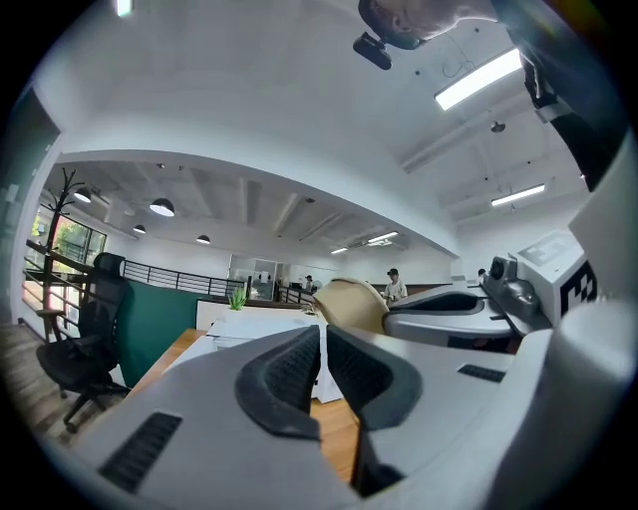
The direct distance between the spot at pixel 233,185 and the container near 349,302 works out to 4.5 m.
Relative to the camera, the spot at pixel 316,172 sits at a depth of 1.5 m.
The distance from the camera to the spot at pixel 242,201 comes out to 4.2 m.
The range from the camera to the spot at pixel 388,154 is 2.2 m.
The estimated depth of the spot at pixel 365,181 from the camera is 1.8 m.
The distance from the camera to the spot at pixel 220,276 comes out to 5.1 m.
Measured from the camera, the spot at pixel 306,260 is 5.8 m away.
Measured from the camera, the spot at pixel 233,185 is 3.5 m away.
